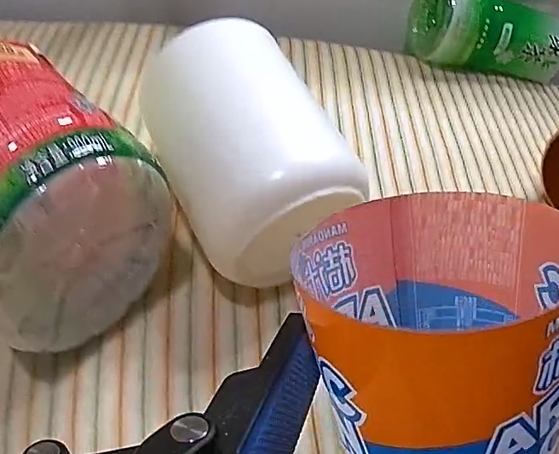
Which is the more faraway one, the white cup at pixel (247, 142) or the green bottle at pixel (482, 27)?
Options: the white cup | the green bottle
the green bottle
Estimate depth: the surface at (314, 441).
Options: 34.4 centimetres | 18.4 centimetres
18.4 centimetres
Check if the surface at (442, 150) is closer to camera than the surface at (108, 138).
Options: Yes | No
No
